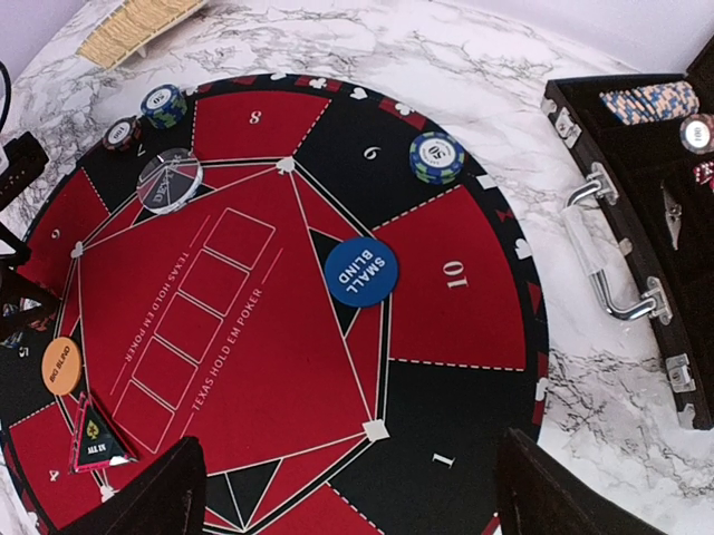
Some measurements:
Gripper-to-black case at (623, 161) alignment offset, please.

Translate 22.0 centimetres to the right and 5.4 centimetres up.

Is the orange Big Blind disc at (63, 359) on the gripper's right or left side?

Going by the photo, left.

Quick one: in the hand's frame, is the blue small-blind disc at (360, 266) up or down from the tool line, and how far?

The TCP, moving up or down in gripper coordinates to center on the blue small-blind disc at (360, 266), needs to go 2.5 centimetres down.

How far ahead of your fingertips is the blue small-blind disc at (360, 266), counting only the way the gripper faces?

Still 16.6 centimetres.

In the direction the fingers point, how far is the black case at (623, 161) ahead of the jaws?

It's 19.5 centimetres.

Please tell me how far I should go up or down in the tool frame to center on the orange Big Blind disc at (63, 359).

In the gripper's own frame, the vertical correction needed to align with the orange Big Blind disc at (63, 359) is 9.0 centimetres down.

